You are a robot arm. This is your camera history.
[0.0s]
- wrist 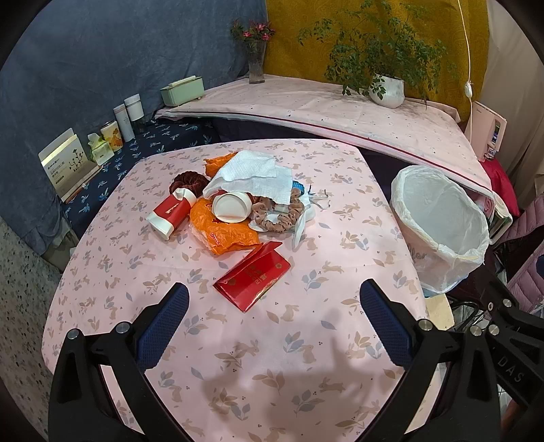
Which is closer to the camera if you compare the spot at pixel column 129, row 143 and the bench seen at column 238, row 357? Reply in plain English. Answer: The bench seen at column 238, row 357 is the nearer one.
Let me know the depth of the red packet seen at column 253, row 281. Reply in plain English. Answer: That's 10.2 in.
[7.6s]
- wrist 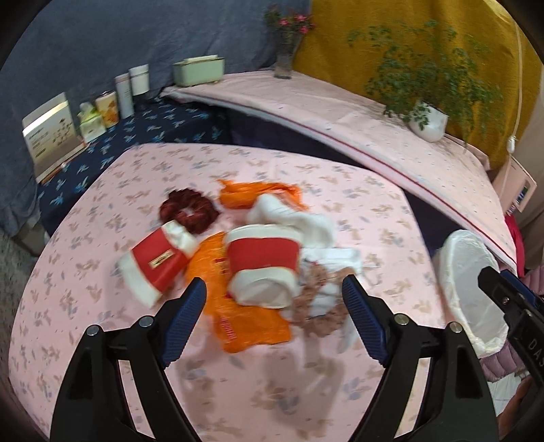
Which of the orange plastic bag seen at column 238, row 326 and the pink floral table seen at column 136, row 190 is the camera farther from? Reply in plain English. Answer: the pink floral table
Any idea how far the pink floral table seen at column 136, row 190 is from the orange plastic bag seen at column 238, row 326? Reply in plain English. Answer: It comes to 12.0 in.
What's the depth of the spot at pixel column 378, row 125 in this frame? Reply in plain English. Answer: It's 22.4 in away.
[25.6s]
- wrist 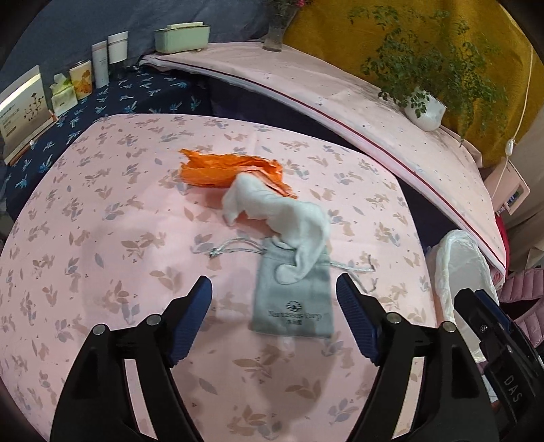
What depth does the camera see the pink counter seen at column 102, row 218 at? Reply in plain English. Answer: I'd say 7.5 in.
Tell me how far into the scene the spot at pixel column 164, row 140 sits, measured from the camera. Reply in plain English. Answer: Estimated at 11.2 in.
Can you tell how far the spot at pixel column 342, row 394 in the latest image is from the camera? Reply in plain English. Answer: That's 5.5 in.
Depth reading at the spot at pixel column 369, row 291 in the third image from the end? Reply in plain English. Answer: The camera is 3.8 in from the spot at pixel column 369, row 291 in the third image from the end.
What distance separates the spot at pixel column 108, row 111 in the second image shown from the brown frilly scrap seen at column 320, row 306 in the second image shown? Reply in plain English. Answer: It's about 34.8 in.
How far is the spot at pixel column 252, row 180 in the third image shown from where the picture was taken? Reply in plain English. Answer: 6.9 in or so.
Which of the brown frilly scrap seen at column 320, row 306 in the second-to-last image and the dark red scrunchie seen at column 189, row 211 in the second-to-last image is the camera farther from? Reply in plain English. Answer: That's the dark red scrunchie.
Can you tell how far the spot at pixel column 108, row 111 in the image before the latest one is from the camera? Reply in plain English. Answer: It's 20.4 in away.
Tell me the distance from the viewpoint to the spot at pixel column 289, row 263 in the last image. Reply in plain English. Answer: About 8.1 in.
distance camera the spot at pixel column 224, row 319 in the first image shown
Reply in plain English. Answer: 9.2 in from the camera.
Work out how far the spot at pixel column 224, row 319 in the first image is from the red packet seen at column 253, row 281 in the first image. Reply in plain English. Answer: About 2.5 in.
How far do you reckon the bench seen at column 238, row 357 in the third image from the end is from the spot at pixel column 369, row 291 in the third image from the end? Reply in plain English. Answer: About 7.1 in apart.
